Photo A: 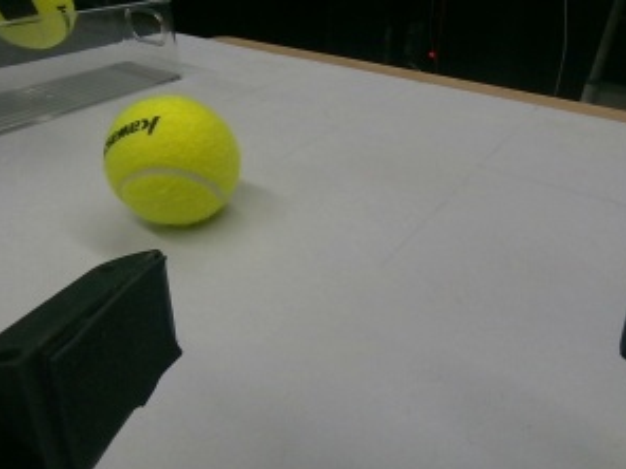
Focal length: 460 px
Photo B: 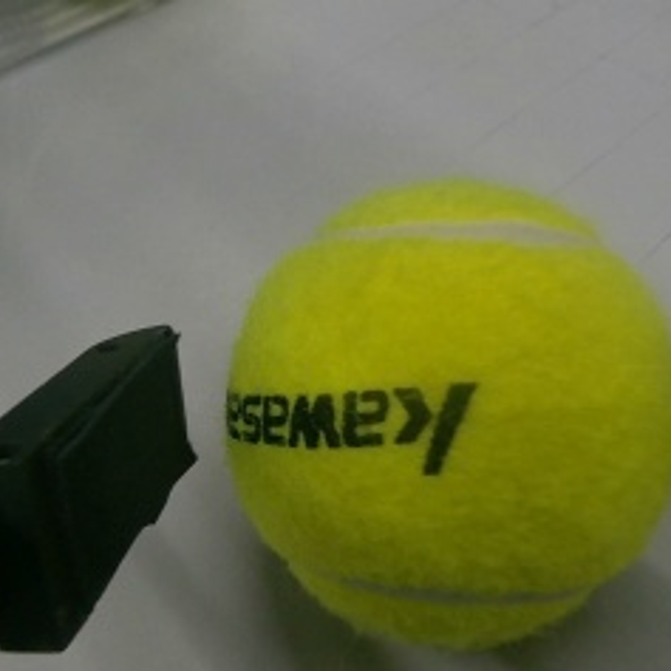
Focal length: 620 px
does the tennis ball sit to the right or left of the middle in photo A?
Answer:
left
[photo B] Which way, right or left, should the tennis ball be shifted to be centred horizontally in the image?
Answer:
left
